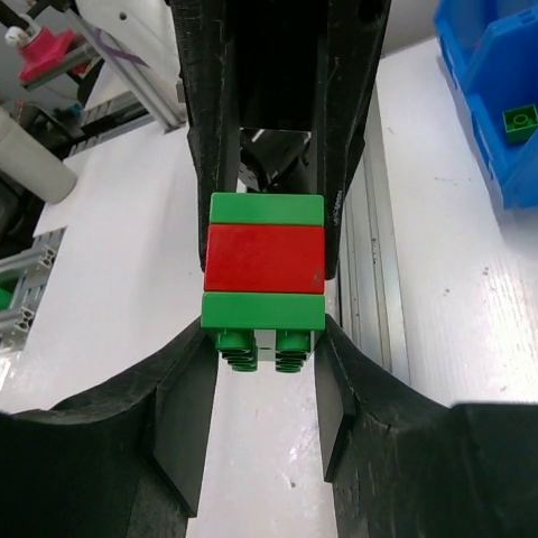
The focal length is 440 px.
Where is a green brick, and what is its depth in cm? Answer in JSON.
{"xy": [289, 210], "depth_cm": 12.0}
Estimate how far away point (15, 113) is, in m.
2.35
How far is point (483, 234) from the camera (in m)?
0.45
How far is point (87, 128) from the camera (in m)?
1.00
